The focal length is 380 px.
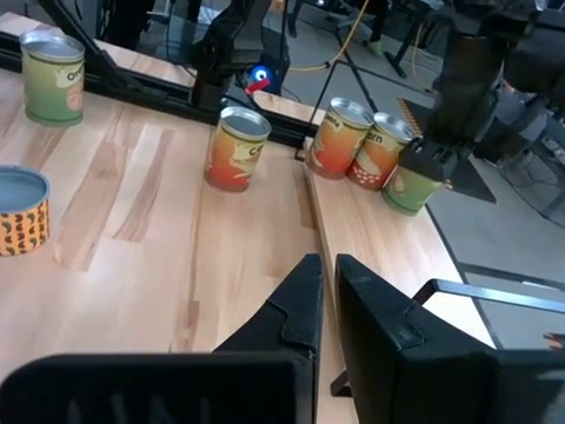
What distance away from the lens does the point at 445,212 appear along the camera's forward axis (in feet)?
7.615

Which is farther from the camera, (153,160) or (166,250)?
(153,160)

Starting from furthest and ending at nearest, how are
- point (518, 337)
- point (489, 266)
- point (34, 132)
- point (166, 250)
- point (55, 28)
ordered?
point (489, 266) → point (518, 337) → point (55, 28) → point (34, 132) → point (166, 250)

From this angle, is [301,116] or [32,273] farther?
[301,116]

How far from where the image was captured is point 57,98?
1.612 ft

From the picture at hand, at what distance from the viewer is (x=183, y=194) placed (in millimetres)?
507

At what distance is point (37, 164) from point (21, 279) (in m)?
0.165

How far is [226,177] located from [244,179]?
2.5 centimetres

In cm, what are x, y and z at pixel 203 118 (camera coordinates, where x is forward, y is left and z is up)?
(64.4, 13.0, 15.4)

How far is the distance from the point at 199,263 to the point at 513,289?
2055 mm

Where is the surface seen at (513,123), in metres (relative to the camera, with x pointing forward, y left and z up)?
(0.387, -0.241, 0.092)

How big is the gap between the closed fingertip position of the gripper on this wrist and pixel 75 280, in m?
0.340

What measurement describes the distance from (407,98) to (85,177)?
11.503ft

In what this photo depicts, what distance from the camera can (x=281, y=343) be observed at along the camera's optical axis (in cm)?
6.1

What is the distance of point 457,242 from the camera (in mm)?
2117

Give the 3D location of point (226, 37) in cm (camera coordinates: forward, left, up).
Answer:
(55.0, 7.9, 24.8)

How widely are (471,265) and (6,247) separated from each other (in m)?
2.077

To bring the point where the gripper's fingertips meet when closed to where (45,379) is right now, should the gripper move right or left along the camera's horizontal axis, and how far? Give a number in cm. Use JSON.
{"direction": "left", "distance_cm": 3.7}

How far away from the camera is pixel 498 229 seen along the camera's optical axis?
2.394 meters

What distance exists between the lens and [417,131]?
3.062 meters

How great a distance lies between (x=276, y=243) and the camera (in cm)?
49.9

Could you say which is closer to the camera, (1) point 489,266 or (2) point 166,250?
(2) point 166,250

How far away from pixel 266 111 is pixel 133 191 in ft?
1.025

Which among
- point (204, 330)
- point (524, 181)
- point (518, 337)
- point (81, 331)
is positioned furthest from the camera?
point (524, 181)

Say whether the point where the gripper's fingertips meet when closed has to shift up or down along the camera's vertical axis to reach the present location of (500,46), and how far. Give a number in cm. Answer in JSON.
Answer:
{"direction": "up", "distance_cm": 17.5}

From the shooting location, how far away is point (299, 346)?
2.37 inches

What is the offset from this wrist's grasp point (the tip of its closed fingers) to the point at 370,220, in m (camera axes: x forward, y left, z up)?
(0.424, -0.106, 0.006)
